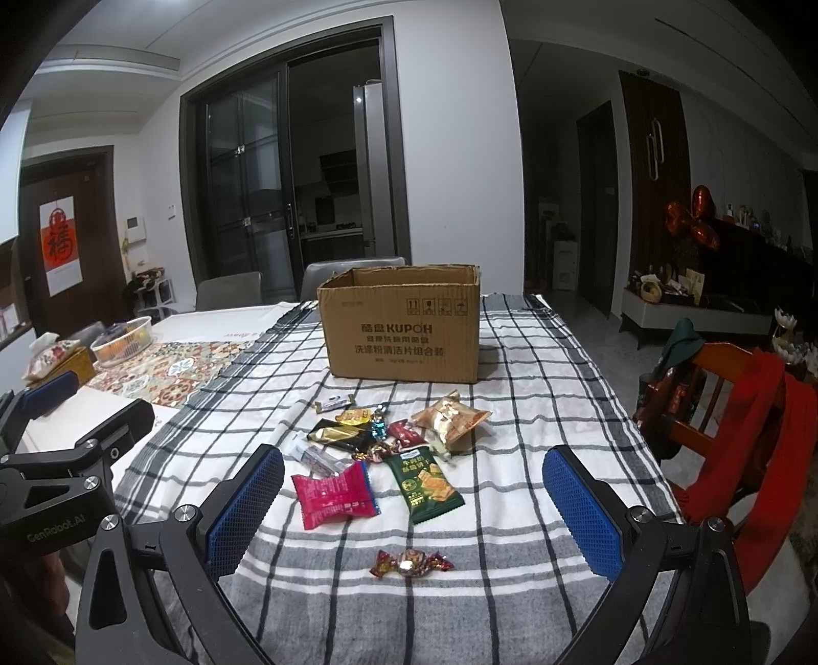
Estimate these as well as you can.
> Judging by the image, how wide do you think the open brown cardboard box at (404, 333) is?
Approximately 23.5cm.
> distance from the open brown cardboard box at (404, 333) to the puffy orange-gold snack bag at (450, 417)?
Approximately 15.2cm.
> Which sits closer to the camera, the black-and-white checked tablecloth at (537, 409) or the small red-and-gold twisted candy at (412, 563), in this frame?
The small red-and-gold twisted candy.
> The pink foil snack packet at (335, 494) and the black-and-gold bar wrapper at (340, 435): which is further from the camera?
The black-and-gold bar wrapper.
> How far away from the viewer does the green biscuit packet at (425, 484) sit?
Approximately 29.1cm.
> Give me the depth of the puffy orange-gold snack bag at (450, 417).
Approximately 34.7cm.
